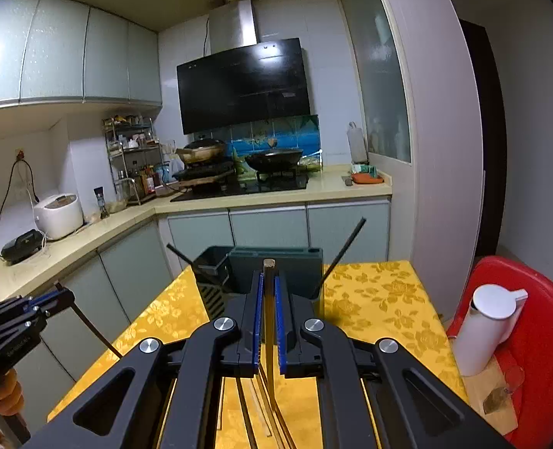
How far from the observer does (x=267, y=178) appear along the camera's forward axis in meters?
1.37

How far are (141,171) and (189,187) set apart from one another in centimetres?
36.2

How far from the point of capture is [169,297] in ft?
1.81

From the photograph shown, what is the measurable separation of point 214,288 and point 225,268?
3.7cm

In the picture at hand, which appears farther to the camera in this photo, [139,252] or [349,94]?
[349,94]

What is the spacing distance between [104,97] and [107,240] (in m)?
0.84

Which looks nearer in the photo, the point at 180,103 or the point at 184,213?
the point at 184,213

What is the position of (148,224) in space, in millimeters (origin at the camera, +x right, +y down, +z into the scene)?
(-673, 1, 1123)

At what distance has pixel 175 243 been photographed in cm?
122.4

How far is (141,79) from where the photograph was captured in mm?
1225

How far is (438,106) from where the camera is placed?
1.875 feet

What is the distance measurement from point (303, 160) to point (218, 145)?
558mm

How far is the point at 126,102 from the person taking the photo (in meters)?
1.13

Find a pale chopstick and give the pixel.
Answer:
(268, 315)

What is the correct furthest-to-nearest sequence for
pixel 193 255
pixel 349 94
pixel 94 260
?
pixel 349 94, pixel 193 255, pixel 94 260

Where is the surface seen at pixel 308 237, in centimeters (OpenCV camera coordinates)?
(14.8, 5.8, 109.0)

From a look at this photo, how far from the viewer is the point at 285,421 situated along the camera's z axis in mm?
240

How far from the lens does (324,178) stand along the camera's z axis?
1.30m
